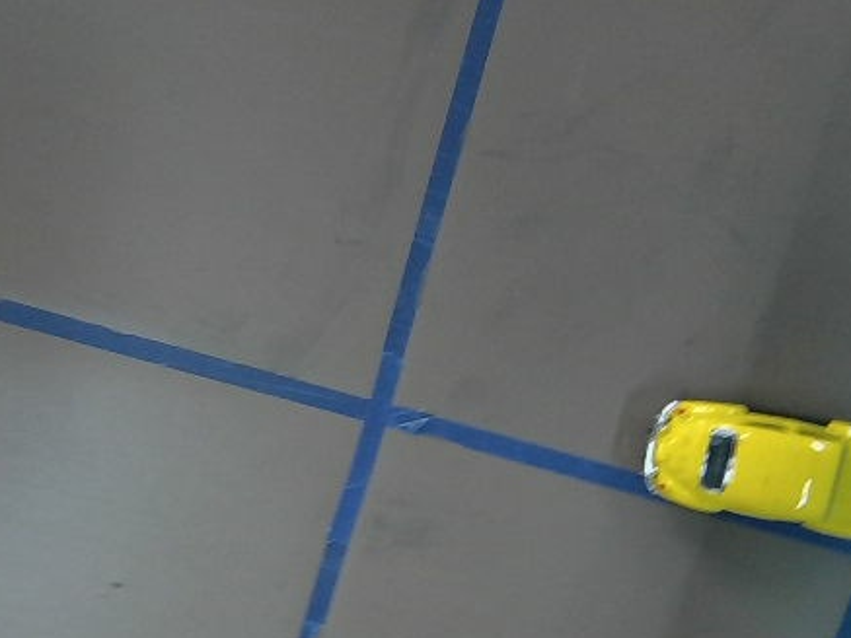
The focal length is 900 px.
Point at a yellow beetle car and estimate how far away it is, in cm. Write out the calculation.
Location: (828, 479)
Opposite edges: (764, 519), (782, 419)
Size in the image = sqrt((782 - 764)^2 + (519 - 419)^2) = 102 px
Real size: about 4.2 cm
Depth = focal length * real size / size in the image = 900 * 4.2 / 102 = 37.1 cm
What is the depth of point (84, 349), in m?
0.402
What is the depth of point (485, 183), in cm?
38.7
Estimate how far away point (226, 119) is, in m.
0.385
